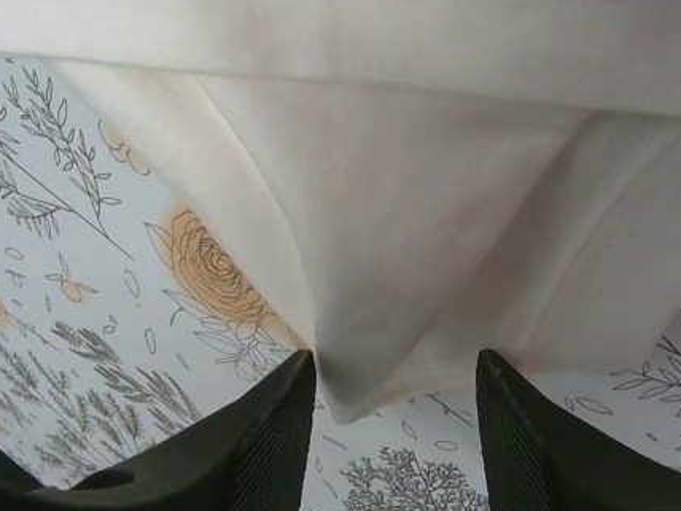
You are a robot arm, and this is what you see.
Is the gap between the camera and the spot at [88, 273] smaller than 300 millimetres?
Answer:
Yes
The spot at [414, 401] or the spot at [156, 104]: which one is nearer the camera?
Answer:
The spot at [156, 104]
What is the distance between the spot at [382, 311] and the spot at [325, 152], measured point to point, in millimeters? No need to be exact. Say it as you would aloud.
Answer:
Thirty-nine millimetres
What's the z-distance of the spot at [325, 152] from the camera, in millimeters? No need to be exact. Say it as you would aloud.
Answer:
One hundred twenty-seven millimetres
